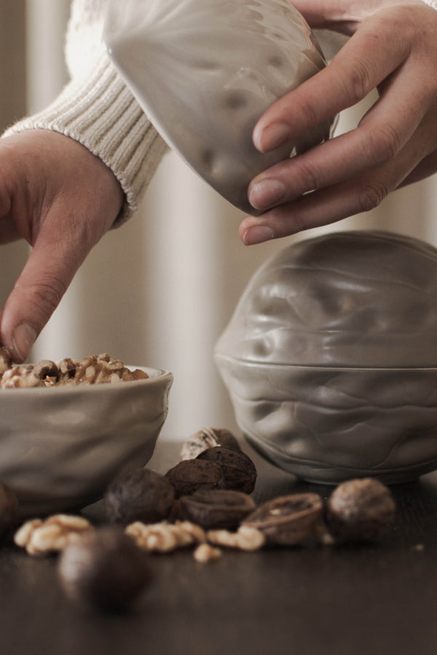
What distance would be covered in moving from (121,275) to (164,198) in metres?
0.17

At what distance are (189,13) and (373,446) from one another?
312 millimetres

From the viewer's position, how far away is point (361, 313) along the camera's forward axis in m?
0.49

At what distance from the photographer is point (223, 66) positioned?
1.36 ft

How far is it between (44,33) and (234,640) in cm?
127

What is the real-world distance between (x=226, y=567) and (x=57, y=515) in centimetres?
10

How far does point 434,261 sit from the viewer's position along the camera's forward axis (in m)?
0.52

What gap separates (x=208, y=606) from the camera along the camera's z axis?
287mm

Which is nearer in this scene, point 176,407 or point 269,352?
point 269,352

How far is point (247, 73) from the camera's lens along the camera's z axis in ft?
1.38

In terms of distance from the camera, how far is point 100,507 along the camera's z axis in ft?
1.52

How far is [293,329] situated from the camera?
1.65 feet

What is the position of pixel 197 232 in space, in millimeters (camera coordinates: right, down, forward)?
(-41, -181, 1317)

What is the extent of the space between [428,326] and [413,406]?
6 centimetres

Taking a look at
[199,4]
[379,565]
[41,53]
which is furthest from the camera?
[41,53]

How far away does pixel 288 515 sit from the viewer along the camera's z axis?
1.19ft

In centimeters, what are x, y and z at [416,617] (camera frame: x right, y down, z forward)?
(8, 12, 28)

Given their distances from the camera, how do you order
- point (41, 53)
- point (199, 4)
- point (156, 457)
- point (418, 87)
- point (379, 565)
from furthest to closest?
point (41, 53) → point (156, 457) → point (418, 87) → point (199, 4) → point (379, 565)

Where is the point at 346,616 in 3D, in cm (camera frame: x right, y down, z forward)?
(5, 12, 28)

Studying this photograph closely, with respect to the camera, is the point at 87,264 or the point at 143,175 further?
the point at 87,264

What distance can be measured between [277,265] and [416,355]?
133mm

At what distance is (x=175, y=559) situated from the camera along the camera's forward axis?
0.35 metres

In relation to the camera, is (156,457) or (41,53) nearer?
(156,457)
